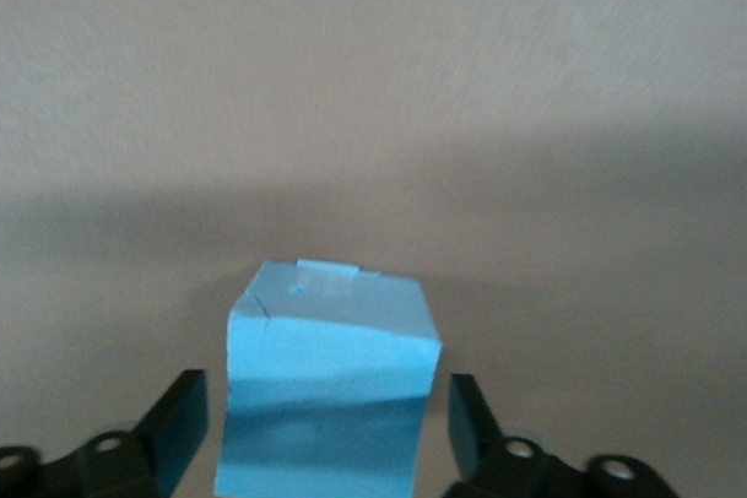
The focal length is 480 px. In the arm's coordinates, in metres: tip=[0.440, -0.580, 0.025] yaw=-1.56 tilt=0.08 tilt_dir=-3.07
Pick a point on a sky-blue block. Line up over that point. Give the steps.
Sky-blue block: at (328, 406)
Where the gripper would land: (328, 407)
Gap right in the picture ≈ 0.002 m
Gap up in the picture ≈ 0.015 m
Picture right, in the arm's axes = (cos(yaw), sin(yaw)) = (cos(-1.56), sin(-1.56)) = (0.011, -1.000)
Picture up, in the arm's axes = (-sin(yaw), cos(yaw)) = (1.000, 0.011)
Move = gap right × picture right + gap up × picture up = 0.002 × (0.011, -1.000) + 0.015 × (1.000, 0.011) = (0.015, -0.002) m
Target = tip + move = (0.440, -0.580) + (0.015, -0.002) = (0.455, -0.582) m
Length of the move = √(0.015² + (-0.002)²) = 0.015 m
Lined up to begin with (within 0.02 m)? 0.015 < 0.02, so yes
